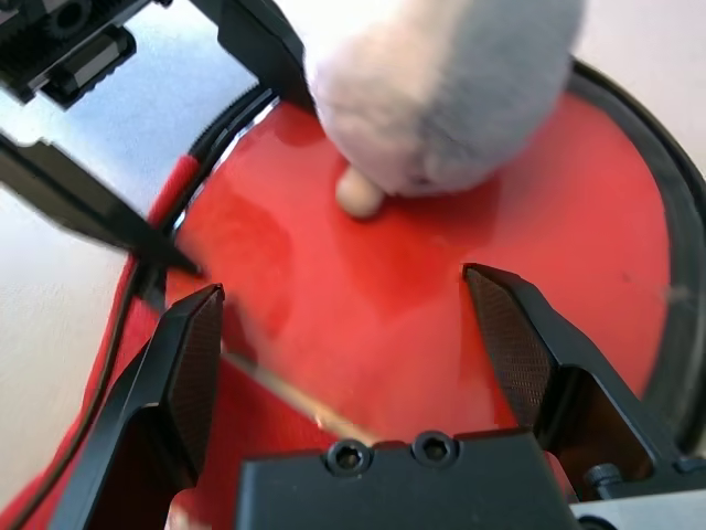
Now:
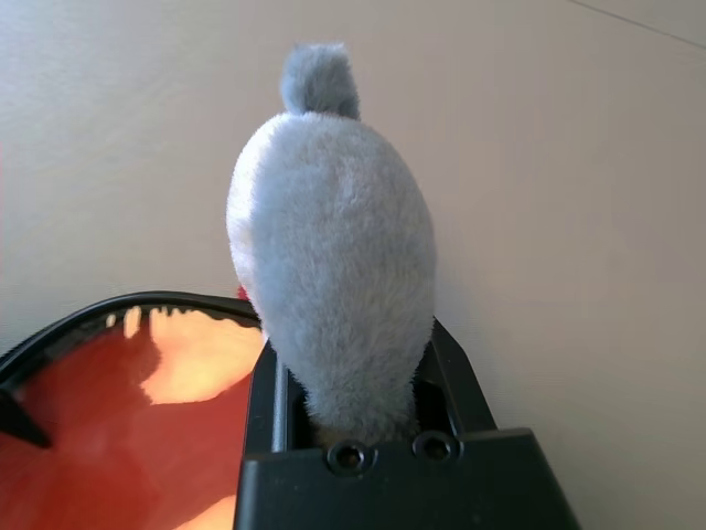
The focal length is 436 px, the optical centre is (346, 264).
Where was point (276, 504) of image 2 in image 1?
on the gripper
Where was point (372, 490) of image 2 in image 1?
on the gripper
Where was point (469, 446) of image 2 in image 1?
on the gripper
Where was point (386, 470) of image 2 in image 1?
on the gripper
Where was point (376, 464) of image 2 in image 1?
on the gripper
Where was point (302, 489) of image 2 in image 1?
on the gripper
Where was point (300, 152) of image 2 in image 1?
out of view
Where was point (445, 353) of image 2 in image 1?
on the gripper
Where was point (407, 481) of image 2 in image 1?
on the gripper
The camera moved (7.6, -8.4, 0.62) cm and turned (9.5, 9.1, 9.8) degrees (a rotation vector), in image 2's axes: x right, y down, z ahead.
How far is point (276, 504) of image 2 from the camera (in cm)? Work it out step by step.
Same point in image 1: it moves with the camera, so can't triangulate
Estimated depth ≈ 5.8 cm
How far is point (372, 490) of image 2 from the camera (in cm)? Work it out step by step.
Same point in image 1: it moves with the camera, so can't triangulate
Estimated depth ≈ 5.9 cm
